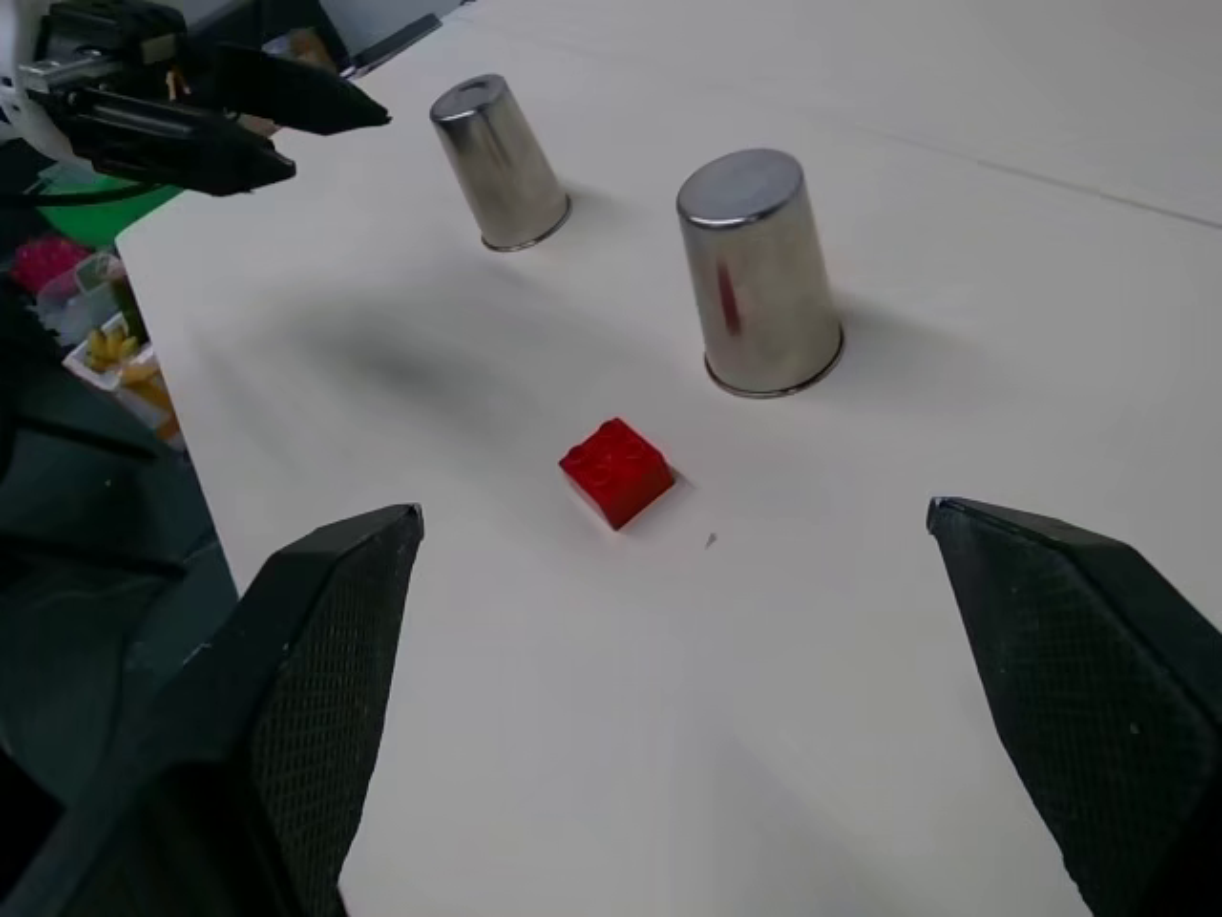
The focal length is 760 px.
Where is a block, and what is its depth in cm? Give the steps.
Position in the image: (615, 470)
Edge pixels: (589, 435), (646, 505)
Span in the image = √((646 − 589)² + (505 − 435)²) = 90 px
Actual span ≈ 3.4 cm
Distance = focal length × actual span ÷ span in the image = 760 × 3.4 ÷ 90 = 28.7 cm
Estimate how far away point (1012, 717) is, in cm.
8.2
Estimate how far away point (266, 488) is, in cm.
36.1
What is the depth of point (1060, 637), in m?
0.073
